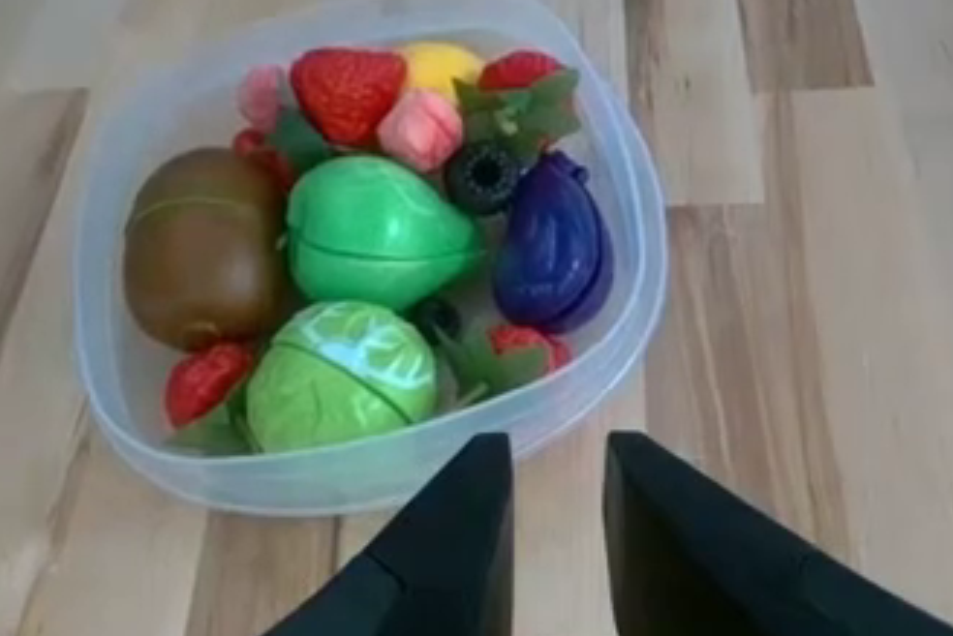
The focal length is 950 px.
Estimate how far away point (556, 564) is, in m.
0.264
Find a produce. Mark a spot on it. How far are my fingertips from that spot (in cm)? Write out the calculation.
Where the fingertips would meet: at (574, 475), depth ≈ 10.9 cm
Produce: at (361, 236), depth ≈ 27.1 cm
Ahead = object depth - fingertip depth = 27.1 - 10.9 = 16.2 cm
Right of the fingertips ≈ -4.5 cm
Down from the fingertips ≈ -4.1 cm
Straight-line distance = √(ahead² + right² + down²) = √(16.2² + (-4.5)² + (-4.1)²) = 17.3 cm
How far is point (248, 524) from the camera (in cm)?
28.2
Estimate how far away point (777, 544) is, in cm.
7.6
